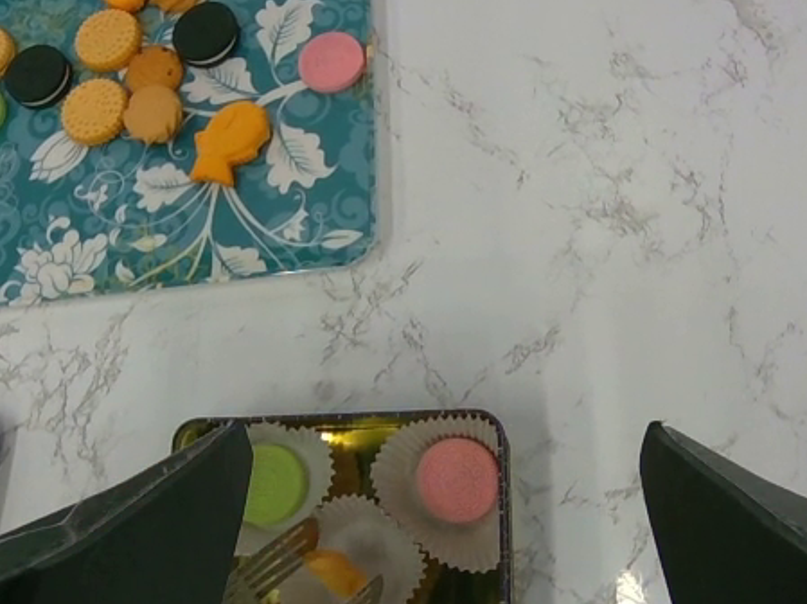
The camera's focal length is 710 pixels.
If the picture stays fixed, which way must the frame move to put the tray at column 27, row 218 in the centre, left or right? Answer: left
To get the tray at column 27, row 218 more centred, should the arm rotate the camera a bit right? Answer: no
